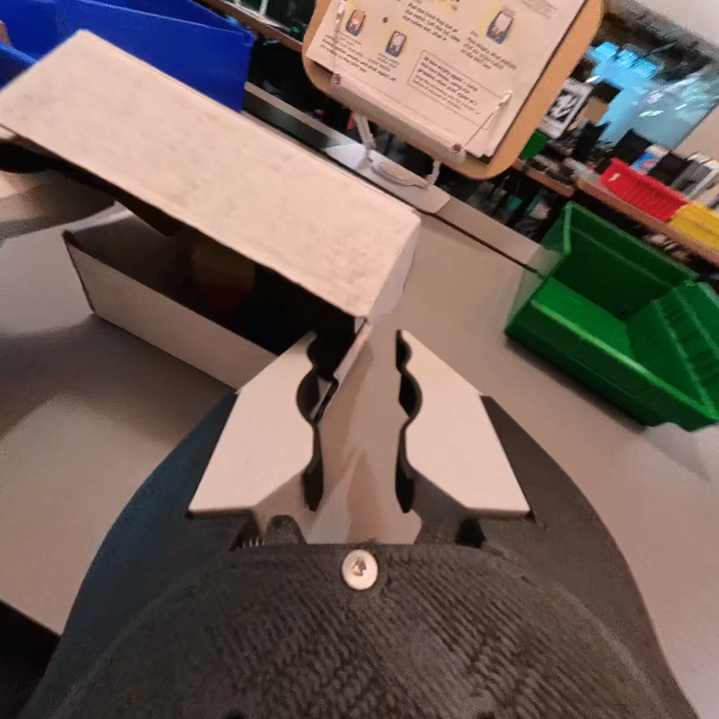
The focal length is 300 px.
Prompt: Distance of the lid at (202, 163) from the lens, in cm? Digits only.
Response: 10.9

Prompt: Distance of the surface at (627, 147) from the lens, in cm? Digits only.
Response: 195.3

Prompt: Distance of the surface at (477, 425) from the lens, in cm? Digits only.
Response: 8.2

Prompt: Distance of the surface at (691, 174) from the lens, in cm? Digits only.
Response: 246.3

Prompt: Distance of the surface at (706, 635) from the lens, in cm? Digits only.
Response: 19.2

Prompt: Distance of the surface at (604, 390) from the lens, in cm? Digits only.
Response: 32.0

